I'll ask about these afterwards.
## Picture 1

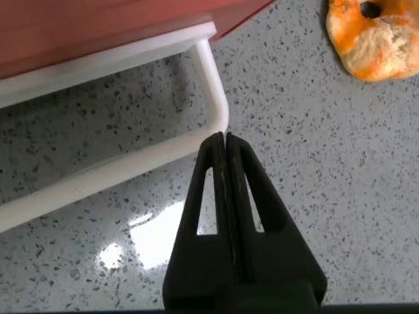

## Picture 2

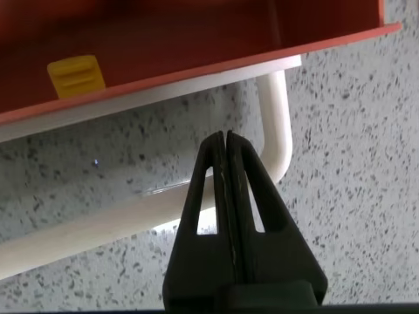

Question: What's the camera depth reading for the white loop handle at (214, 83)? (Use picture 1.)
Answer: approximately 5.4 inches

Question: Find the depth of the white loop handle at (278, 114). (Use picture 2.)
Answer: approximately 5.4 inches

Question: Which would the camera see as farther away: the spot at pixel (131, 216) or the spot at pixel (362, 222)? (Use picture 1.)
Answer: the spot at pixel (362, 222)

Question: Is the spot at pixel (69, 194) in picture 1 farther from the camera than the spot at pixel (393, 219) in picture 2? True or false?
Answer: false

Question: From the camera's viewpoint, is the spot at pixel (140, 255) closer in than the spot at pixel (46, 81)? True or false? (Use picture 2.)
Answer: false

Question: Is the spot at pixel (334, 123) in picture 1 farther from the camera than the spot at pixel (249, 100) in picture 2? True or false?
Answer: true

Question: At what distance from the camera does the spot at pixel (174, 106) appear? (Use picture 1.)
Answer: approximately 6.9 inches

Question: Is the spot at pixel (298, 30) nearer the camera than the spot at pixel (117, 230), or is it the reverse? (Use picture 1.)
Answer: the spot at pixel (117, 230)

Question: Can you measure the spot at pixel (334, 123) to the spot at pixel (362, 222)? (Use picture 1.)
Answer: approximately 3.7 inches

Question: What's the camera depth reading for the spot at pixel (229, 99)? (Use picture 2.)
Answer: approximately 5.9 inches

